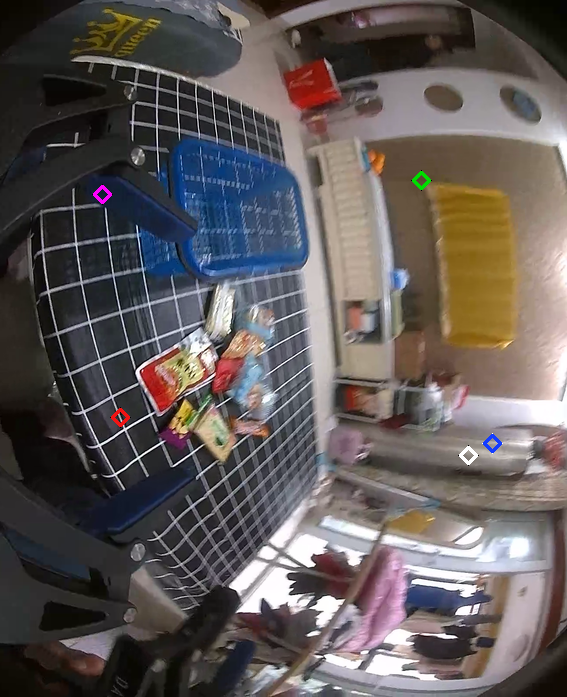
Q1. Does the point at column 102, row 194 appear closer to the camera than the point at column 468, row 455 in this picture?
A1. yes

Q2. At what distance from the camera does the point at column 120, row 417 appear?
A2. 0.32 m

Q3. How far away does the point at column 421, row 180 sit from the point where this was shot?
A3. 1.45 m

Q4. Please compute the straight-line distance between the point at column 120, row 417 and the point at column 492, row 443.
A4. 2.28 m

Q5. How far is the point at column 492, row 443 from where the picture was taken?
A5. 1.45 m

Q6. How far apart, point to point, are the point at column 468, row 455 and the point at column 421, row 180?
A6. 2.10 m

